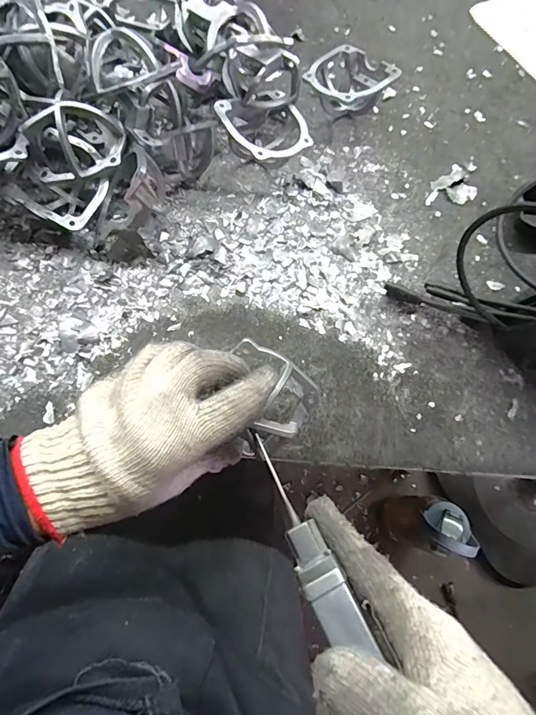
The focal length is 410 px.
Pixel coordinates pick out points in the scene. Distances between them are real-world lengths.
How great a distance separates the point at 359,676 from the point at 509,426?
24.5cm

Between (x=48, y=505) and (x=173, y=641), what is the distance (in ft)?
0.577

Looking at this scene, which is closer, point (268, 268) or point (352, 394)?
point (352, 394)

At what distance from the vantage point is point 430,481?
42.06 inches

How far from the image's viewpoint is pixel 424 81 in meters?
0.487

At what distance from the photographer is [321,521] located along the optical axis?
251 mm

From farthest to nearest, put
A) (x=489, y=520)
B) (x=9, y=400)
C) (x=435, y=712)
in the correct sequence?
(x=489, y=520) > (x=9, y=400) > (x=435, y=712)

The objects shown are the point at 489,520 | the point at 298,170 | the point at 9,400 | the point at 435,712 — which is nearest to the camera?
the point at 435,712

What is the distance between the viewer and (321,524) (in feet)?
0.822

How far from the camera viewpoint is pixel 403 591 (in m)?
0.223

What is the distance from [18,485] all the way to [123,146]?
0.306 metres

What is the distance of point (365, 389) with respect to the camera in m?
0.361

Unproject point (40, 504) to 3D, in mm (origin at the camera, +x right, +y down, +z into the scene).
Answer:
(-145, 94, 262)

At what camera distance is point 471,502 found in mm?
1040

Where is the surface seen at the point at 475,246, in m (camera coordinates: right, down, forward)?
(0.210, -0.112, 0.414)

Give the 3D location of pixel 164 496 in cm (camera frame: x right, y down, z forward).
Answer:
(-7.4, 9.9, 29.0)

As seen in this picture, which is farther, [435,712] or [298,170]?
[298,170]

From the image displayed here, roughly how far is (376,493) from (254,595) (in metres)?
0.729

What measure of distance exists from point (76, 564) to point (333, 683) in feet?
1.065

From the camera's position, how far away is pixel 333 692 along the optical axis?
0.644 ft

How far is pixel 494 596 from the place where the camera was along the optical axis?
40.98 inches

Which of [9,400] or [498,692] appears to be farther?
[9,400]

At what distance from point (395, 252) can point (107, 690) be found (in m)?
0.435
